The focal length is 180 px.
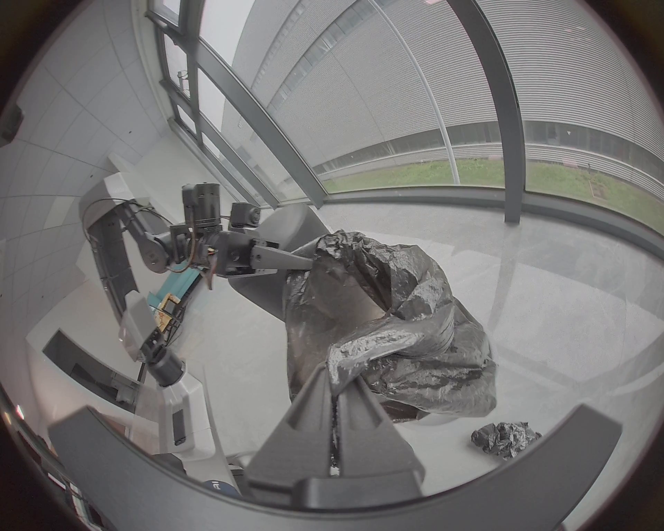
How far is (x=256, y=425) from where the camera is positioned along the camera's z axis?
1.958ft

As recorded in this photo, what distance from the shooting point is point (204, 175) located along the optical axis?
292.6cm

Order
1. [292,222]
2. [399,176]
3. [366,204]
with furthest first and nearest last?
[366,204] > [399,176] > [292,222]

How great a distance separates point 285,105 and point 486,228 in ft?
4.57

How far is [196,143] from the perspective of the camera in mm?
2530

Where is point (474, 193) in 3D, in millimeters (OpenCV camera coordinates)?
(634, -324, 634)

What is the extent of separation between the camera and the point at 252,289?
42.9 centimetres

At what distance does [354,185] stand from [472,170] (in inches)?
32.63

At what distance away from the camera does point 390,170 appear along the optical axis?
36.78 inches

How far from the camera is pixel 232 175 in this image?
3.13m

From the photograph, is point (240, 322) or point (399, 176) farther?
point (240, 322)

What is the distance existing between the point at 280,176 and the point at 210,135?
1385 millimetres

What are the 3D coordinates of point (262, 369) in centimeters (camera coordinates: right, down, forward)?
(-35.6, 52.5, 80.4)

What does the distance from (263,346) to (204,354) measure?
889mm

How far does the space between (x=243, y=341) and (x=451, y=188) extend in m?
1.48

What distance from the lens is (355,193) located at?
1.29 metres

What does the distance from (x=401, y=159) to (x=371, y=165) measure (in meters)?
0.22

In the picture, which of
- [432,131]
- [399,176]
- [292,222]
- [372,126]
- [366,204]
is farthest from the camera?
[366,204]

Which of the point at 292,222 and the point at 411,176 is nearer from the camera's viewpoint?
the point at 292,222

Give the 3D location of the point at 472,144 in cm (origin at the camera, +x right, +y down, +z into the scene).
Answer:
(56.0, -48.6, 51.2)

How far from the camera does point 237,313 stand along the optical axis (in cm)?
132.2

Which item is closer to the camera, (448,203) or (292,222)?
(292,222)

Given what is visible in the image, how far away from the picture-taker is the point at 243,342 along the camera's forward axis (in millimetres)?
1041
